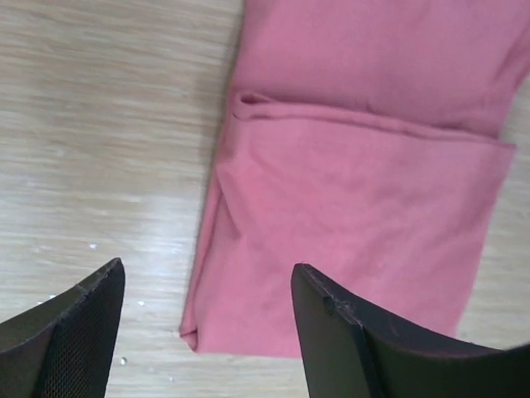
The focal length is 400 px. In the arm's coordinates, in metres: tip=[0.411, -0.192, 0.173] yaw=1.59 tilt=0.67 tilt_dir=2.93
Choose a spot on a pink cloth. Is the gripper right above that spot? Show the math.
Pink cloth: pixel (363, 161)
Spot straight below the gripper: (175, 198)
Offset right in the picture ≈ 0.138 m
Offset up in the picture ≈ 0.028 m
Picture right, in the arm's axes = (cos(yaw), sin(yaw)) = (cos(1.59), sin(1.59)) = (-0.019, 1.000)
Picture up, in the arm's axes = (-sin(yaw), cos(yaw)) = (-1.000, -0.019)
Move = offset right × picture right + offset up × picture up = 0.138 × (-0.019, 1.000) + 0.028 × (-1.000, -0.019) = (-0.031, 0.137) m
Target = tip + move = (0.411, -0.192) + (-0.031, 0.137) = (0.380, -0.055) m
Distance to move = √((-0.031)² + 0.137²) = 0.140 m
Lined up (within 0.02 m)? 0.140 ≥ 0.02, so no
